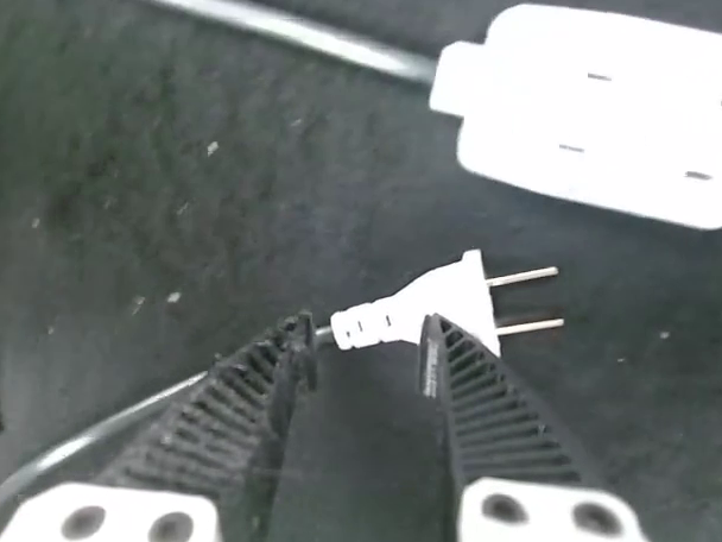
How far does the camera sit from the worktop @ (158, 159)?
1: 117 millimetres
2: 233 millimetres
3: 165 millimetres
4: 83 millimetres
1
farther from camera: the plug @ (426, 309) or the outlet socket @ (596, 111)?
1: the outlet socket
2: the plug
2
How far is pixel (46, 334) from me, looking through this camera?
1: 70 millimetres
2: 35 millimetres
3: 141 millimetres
3
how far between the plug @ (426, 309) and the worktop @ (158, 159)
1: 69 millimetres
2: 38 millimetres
1
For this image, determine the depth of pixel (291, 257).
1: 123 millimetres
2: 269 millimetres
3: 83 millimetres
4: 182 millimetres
1
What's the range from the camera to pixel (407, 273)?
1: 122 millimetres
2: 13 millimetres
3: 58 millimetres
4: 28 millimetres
1
